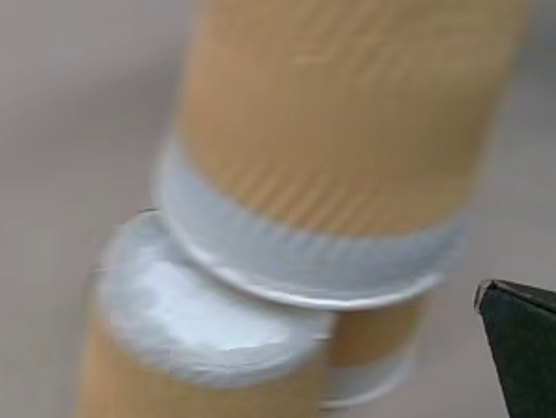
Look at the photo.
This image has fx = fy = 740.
<question>Between the top cup at [366, 51] and the spot at [372, 389], how far is it (millimeters)? Format: JSON</question>
<answer>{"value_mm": 136}</answer>
<question>How far is the spot at [308, 297] to the spot at [273, 292] (millimeters)? Format: JSON</question>
<answer>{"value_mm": 7}</answer>
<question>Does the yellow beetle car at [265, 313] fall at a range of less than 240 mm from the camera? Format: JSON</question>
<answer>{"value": null}</answer>
